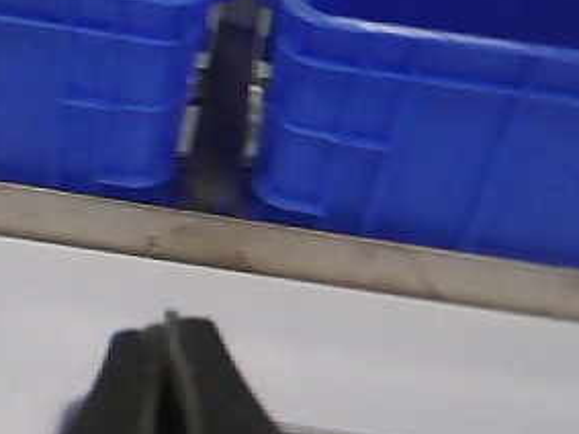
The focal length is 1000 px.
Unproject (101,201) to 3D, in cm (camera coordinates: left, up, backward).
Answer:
(11.8, 0.9, -62.2)

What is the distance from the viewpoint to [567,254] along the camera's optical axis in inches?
24.67

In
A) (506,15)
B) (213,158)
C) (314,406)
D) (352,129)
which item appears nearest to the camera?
(314,406)

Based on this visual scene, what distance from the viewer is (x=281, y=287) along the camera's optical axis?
2.075ft

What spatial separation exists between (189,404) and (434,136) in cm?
49.8

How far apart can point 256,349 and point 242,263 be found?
0.267 feet

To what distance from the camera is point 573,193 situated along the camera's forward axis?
0.60 meters

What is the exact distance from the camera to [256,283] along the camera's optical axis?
2.075 ft

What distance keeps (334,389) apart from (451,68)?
0.601 ft

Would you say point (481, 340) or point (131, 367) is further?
point (481, 340)

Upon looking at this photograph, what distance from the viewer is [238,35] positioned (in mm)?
797

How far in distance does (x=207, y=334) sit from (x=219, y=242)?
52.4 cm

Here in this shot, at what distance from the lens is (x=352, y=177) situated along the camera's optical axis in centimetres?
60.0

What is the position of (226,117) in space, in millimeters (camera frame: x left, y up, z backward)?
(45, 70, -711)

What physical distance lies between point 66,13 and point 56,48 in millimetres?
26

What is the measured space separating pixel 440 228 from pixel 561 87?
0.371 feet

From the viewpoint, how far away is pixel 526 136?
577 mm

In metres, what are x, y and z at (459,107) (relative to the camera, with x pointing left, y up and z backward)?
(-0.093, 0.061, -0.568)

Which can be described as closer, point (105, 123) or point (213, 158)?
point (105, 123)

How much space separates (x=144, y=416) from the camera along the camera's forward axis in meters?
0.09

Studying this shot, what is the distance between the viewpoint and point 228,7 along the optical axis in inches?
32.71

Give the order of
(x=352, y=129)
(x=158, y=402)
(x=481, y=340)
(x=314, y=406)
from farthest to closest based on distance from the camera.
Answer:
(x=481, y=340)
(x=352, y=129)
(x=314, y=406)
(x=158, y=402)

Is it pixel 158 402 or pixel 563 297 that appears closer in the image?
pixel 158 402
